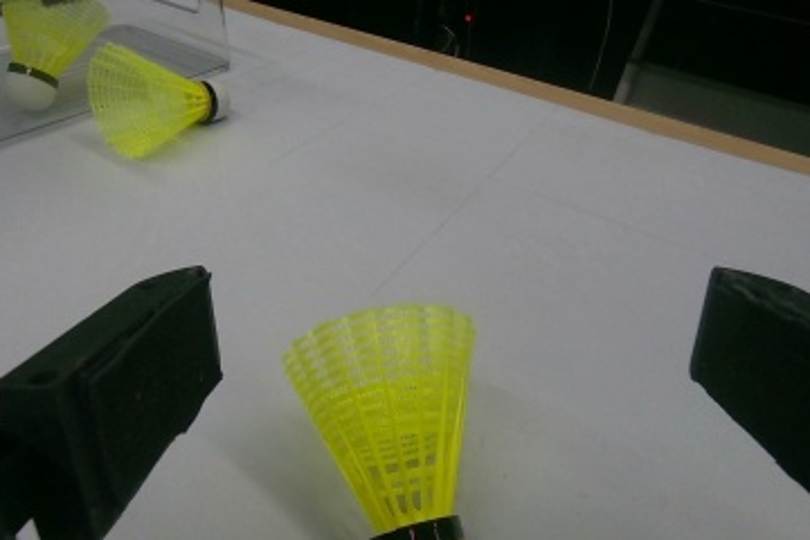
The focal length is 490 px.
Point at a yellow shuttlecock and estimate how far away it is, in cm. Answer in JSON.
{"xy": [147, 102], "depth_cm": 29.2}
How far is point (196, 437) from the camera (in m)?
0.168
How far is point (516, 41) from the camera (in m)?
1.604
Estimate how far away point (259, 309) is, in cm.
21.5
